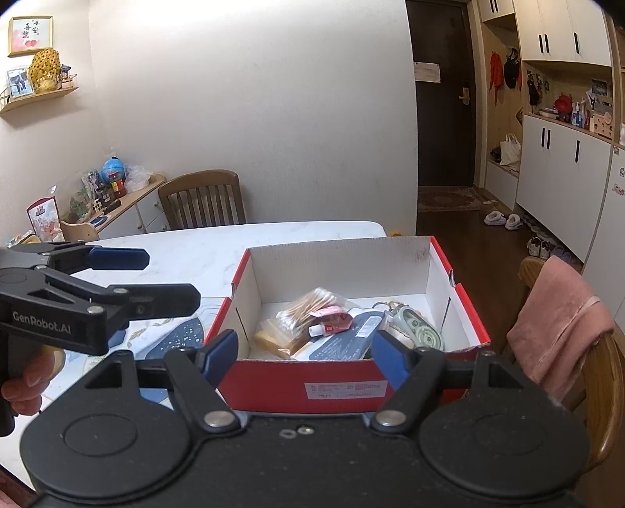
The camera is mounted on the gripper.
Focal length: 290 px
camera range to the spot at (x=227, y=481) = 3.9 centimetres
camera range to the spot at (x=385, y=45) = 96.9 centimetres
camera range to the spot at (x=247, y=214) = 147.5 centimetres
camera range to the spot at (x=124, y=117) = 117.9 centimetres
